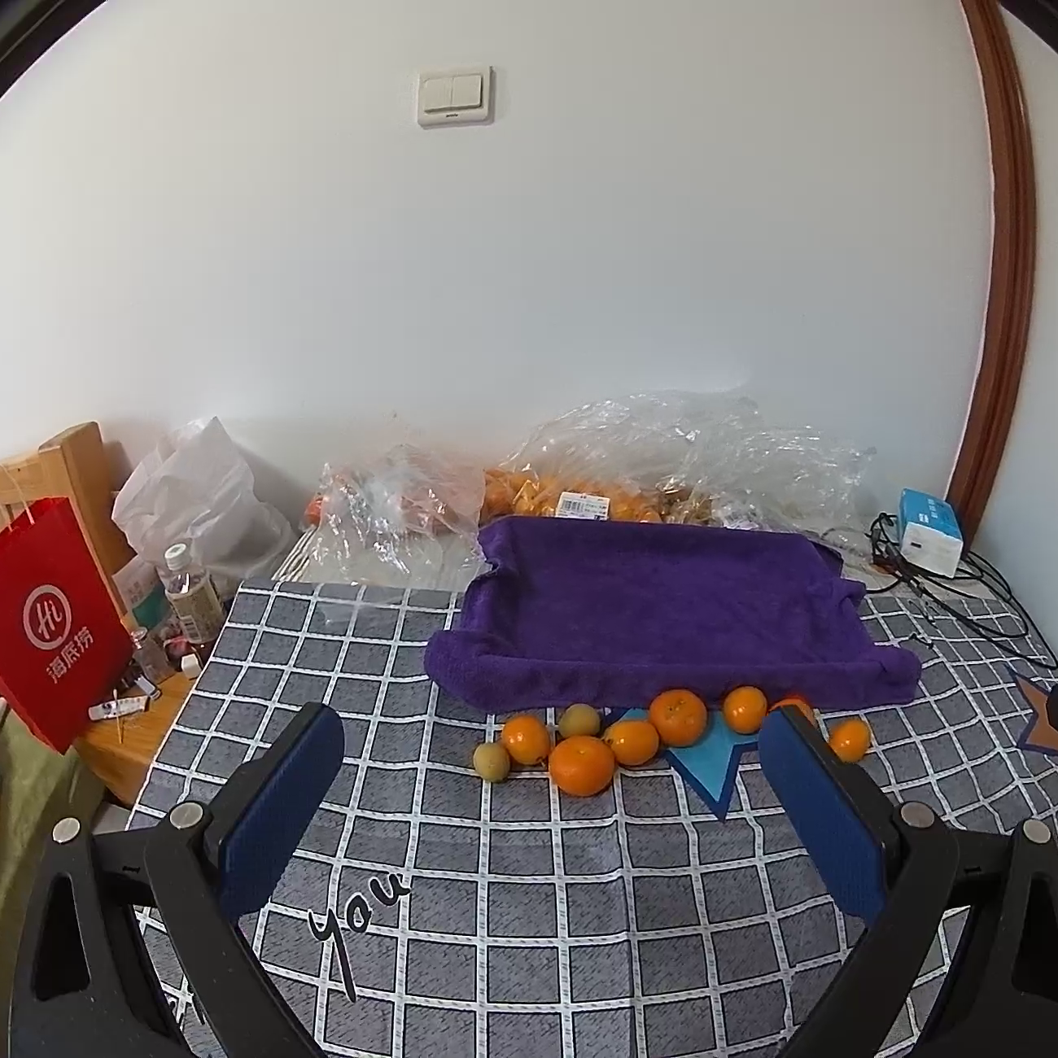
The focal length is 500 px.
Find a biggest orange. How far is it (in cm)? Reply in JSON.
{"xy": [581, 767], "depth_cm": 28.3}
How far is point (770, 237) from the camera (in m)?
0.48
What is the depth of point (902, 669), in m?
0.34
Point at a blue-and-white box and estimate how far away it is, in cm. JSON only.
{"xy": [930, 533], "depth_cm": 50.4}
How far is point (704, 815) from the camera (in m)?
0.28
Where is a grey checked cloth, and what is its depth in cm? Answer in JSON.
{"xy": [577, 886], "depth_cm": 23.6}
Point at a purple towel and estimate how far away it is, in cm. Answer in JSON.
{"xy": [666, 611], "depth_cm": 44.1}
